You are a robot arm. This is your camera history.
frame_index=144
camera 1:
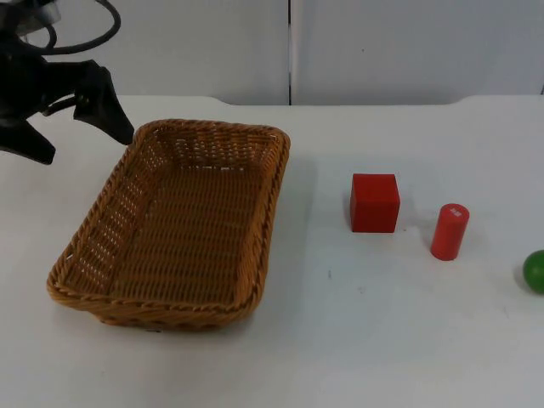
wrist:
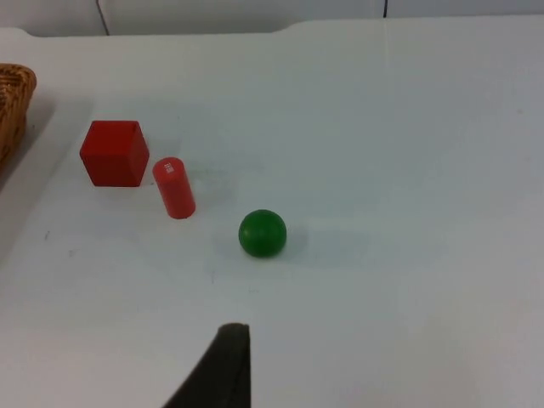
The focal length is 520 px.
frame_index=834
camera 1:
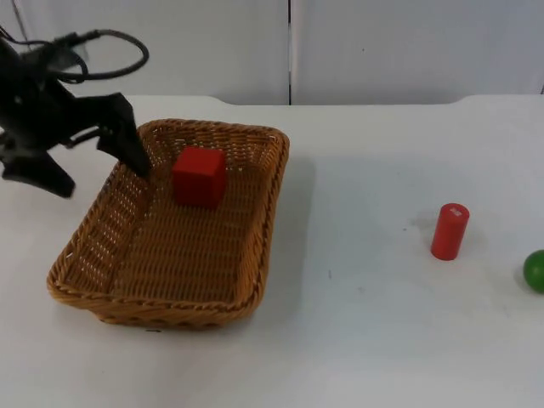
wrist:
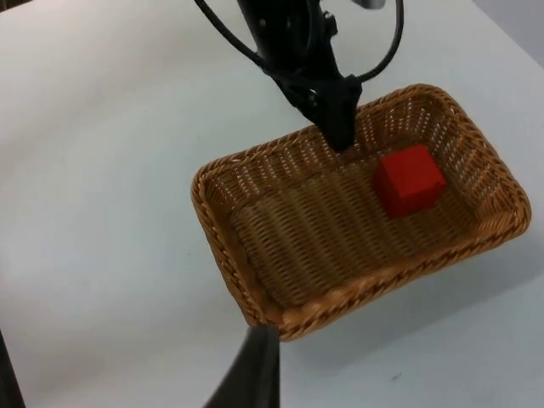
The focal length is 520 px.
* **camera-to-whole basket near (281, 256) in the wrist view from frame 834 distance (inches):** 20.8
